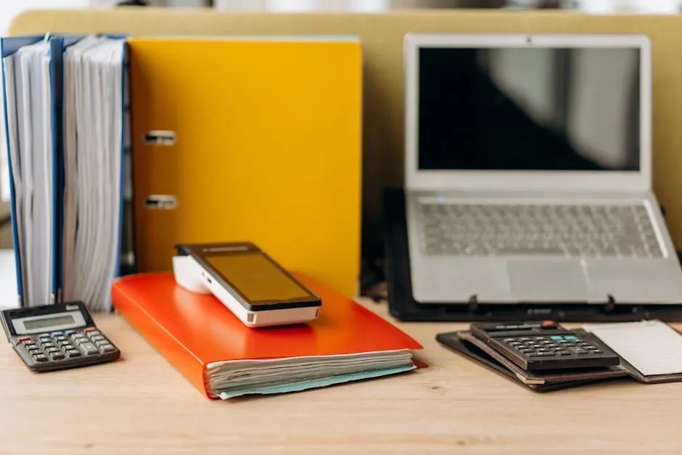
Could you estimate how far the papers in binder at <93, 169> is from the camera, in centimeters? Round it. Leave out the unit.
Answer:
135
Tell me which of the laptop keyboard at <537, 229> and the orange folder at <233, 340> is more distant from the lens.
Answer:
laptop keyboard
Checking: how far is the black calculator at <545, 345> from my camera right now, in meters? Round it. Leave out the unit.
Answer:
1.17
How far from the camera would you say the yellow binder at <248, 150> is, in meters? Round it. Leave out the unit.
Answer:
1.42
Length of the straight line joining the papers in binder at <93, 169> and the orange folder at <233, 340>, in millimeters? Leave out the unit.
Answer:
313
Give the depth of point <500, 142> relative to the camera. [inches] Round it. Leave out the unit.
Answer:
58
